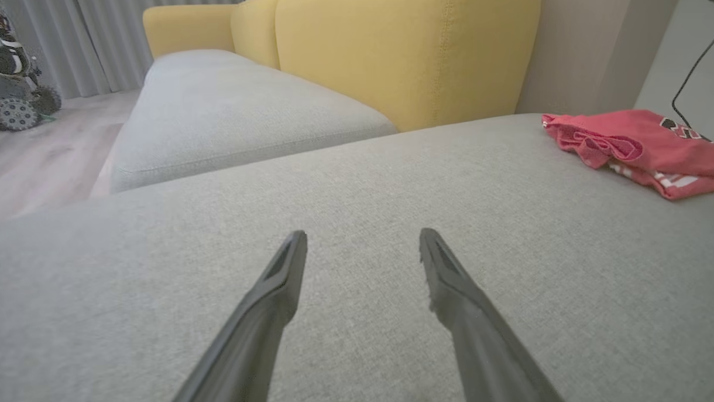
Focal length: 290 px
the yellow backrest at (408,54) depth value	24.6in
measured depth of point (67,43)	97.5in
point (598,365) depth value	5.2in
